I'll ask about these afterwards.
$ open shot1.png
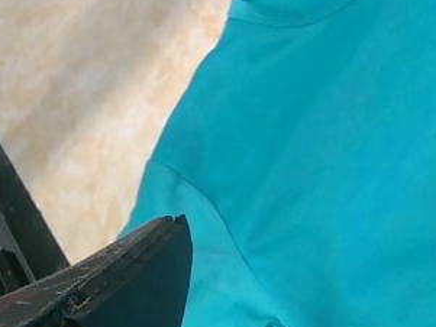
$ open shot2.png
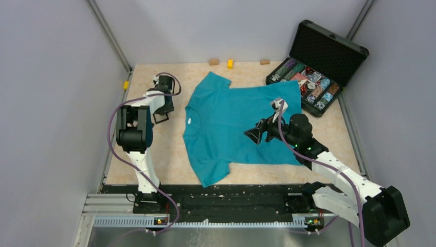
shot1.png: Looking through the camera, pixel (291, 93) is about 0.40 m away.
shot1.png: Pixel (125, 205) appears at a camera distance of 0.46 m.
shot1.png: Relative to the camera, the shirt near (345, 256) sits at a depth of 0.33 m.
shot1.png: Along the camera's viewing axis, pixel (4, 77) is 0.62 m out.
